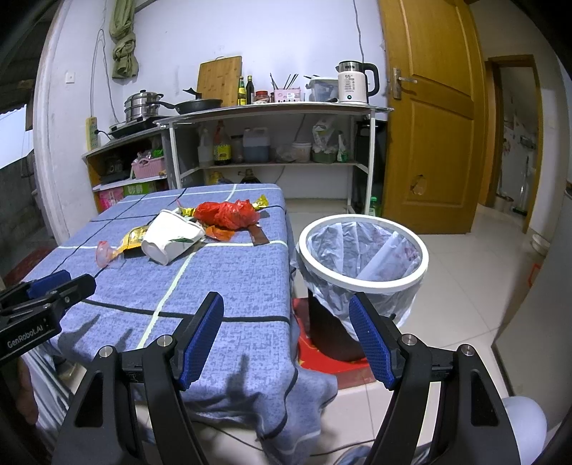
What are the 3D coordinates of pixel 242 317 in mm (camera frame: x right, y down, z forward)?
(-44, 79, 214)

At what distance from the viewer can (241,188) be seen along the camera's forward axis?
62.7cm

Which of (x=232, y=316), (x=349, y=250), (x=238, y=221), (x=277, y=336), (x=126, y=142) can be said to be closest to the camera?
(x=277, y=336)

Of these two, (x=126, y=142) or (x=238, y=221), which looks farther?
(x=126, y=142)

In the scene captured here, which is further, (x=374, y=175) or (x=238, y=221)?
(x=374, y=175)

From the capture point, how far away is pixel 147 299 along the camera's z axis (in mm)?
226

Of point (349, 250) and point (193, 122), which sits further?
point (193, 122)

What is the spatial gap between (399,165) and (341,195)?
1.757 ft

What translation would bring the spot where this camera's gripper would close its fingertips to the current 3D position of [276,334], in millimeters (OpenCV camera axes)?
(-9, 52, 66)

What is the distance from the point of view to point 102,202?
1.110 metres

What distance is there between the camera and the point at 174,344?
0.069m

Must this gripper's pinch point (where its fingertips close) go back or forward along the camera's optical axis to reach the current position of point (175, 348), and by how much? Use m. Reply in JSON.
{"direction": "back", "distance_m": 0.062}

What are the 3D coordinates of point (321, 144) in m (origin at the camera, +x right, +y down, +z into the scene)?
(0.207, -0.550, 1.165)

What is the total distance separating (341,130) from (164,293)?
4.428ft

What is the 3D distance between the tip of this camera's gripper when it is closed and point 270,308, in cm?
10.3

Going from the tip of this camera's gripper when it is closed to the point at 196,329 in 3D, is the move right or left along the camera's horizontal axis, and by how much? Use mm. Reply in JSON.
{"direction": "left", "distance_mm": 38}

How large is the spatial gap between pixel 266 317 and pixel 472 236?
5.485 feet

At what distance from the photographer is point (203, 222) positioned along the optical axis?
0.377m

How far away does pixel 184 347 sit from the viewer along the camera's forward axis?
0.069 meters

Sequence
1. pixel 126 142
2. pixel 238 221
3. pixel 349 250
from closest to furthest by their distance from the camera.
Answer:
pixel 238 221 → pixel 349 250 → pixel 126 142

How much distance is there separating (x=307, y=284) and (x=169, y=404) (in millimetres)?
322

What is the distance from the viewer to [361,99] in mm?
806

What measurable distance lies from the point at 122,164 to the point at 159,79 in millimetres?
710

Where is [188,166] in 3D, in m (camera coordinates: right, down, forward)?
(-0.575, -0.439, 1.166)

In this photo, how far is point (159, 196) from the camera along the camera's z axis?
0.610 m

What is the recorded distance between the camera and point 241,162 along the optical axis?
1276mm

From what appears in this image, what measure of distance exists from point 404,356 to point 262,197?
394 mm
